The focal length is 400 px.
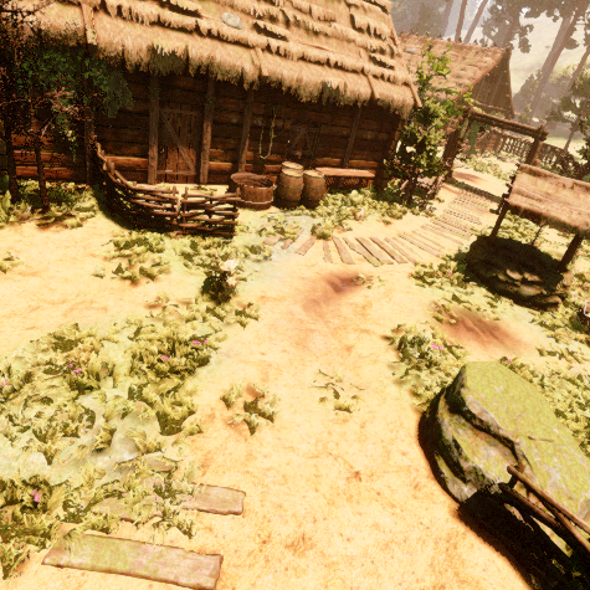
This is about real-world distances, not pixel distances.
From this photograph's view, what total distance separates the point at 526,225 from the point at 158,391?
1530 cm

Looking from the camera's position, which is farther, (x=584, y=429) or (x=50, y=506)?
(x=584, y=429)

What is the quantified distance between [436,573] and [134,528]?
2985 millimetres

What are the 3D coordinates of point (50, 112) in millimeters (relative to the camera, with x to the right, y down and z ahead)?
(-5519, -4203, 9271)

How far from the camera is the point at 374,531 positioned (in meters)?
4.51

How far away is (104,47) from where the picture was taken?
863cm

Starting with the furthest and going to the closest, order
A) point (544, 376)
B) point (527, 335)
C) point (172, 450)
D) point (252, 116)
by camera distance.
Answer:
point (252, 116), point (527, 335), point (544, 376), point (172, 450)

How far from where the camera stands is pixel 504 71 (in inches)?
1145

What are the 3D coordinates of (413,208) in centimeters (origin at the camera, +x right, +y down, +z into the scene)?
(429, -316, 1374)

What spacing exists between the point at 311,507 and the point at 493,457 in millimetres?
2210

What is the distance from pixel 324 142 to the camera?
13085mm

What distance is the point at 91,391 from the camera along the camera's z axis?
5.12 m

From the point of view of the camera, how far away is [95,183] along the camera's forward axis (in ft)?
32.6

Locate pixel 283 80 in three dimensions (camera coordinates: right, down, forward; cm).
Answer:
(-29, -612, 1083)

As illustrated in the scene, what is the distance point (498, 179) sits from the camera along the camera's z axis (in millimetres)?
22643

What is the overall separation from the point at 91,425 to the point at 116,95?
26.7ft

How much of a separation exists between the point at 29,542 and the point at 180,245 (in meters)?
5.50

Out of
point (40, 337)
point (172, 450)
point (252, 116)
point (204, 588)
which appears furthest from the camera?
point (252, 116)

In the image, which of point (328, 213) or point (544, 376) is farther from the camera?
point (328, 213)

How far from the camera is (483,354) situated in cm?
728

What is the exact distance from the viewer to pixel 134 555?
154 inches

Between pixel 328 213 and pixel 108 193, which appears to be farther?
pixel 328 213

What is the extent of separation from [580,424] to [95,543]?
6.65 metres
